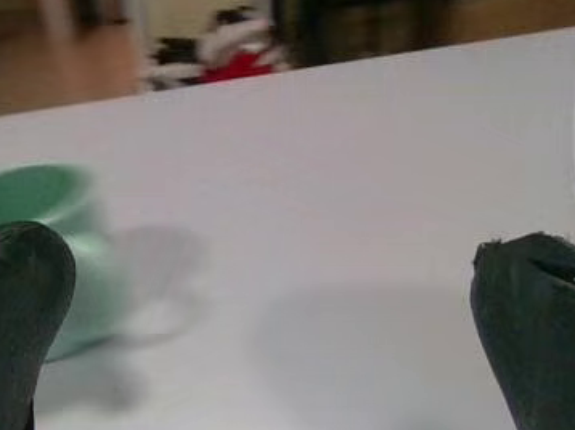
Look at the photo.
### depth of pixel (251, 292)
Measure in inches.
14 inches, roughly.

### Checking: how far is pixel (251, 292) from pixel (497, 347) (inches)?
10 inches or so.

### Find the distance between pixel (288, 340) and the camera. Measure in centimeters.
That's 32 centimeters.

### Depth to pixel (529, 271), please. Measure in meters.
0.09 meters or so.

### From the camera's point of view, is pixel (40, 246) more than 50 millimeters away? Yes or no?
yes

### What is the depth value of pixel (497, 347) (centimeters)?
About 10 centimeters from the camera.

